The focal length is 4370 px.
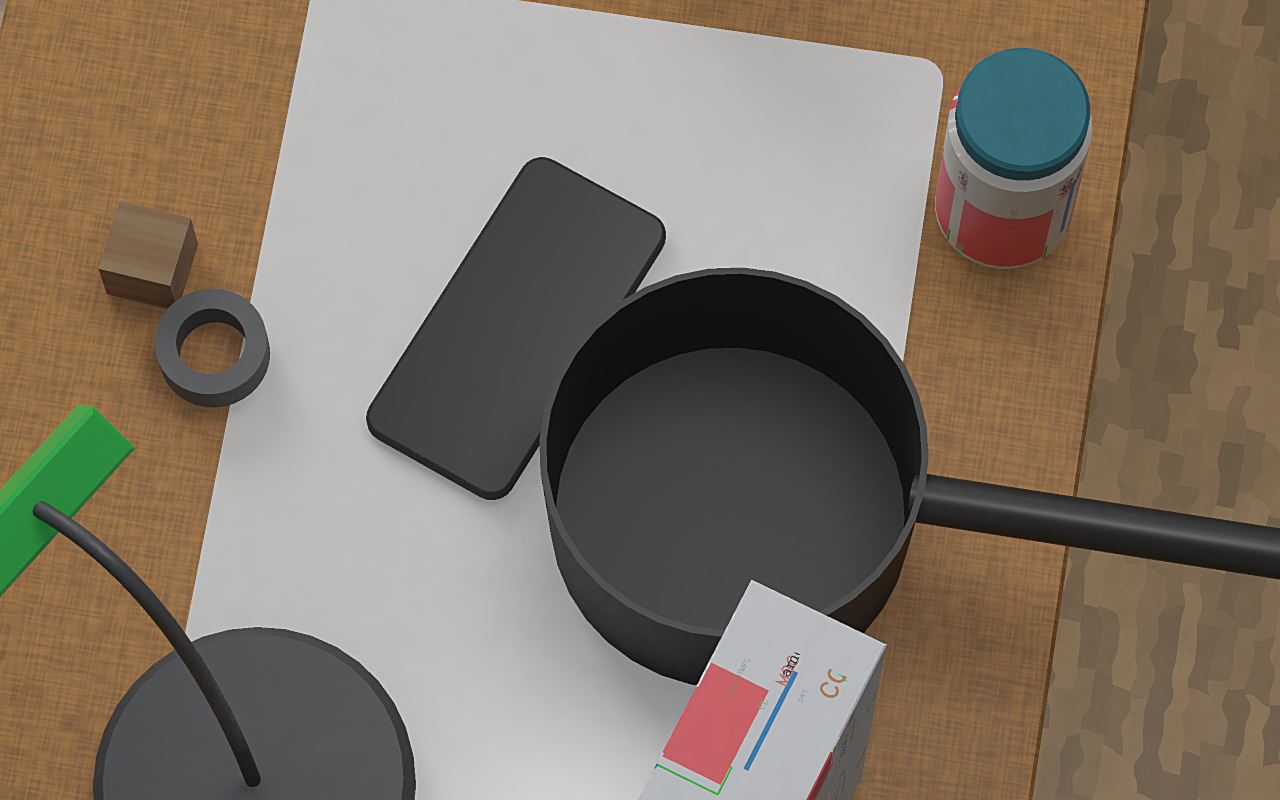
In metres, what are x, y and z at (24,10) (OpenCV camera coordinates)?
(-0.293, -0.185, 2.082)

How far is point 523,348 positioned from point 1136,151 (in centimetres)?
99.4

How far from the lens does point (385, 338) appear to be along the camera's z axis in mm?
2027

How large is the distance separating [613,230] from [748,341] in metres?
0.084

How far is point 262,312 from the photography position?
2.031 meters

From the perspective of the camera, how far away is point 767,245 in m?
2.041

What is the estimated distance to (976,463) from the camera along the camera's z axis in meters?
2.008

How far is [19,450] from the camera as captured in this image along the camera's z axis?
201.1cm

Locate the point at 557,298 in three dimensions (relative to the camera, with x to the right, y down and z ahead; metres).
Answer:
(-0.038, -0.047, 2.024)

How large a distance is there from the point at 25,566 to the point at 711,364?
39.7cm

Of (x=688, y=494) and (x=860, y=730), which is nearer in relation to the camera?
(x=860, y=730)

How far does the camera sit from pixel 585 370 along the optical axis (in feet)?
6.411

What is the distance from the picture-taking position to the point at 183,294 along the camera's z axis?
6.677ft

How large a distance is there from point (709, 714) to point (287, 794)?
0.903ft

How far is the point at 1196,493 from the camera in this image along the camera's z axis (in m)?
2.845

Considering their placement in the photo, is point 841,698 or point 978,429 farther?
point 978,429

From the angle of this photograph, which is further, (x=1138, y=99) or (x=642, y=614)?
(x=1138, y=99)
